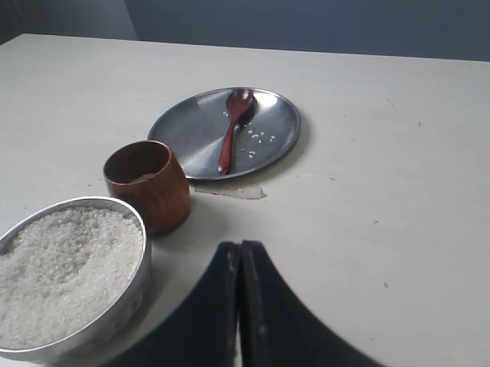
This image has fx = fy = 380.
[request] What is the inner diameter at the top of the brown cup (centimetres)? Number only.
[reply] 6.2
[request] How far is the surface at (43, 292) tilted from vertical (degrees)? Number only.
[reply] 75
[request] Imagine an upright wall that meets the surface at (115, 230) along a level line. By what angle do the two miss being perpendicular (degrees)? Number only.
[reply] 27
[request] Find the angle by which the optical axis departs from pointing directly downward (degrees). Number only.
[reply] 47
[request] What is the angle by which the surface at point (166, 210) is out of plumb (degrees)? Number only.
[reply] 1
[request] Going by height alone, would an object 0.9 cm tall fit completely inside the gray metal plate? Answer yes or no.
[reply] yes
